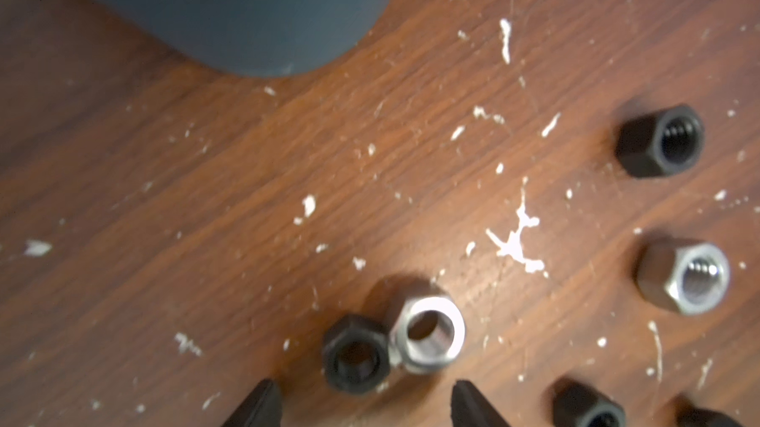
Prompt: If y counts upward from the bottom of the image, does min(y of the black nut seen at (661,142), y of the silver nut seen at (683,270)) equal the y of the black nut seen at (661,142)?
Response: no

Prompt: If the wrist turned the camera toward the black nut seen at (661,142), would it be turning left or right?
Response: right

